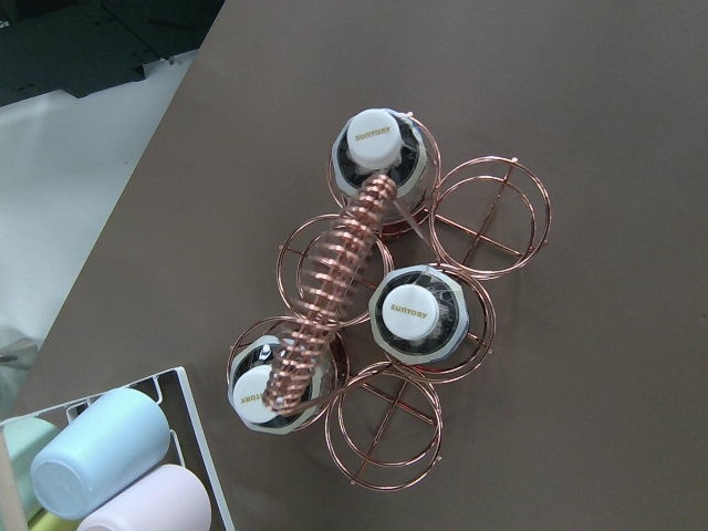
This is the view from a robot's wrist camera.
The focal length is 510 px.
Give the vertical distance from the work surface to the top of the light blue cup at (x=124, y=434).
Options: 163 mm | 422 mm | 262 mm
163 mm
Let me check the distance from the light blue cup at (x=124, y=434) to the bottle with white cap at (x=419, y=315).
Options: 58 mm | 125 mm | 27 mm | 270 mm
270 mm
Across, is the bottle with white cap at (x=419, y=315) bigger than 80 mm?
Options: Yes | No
No
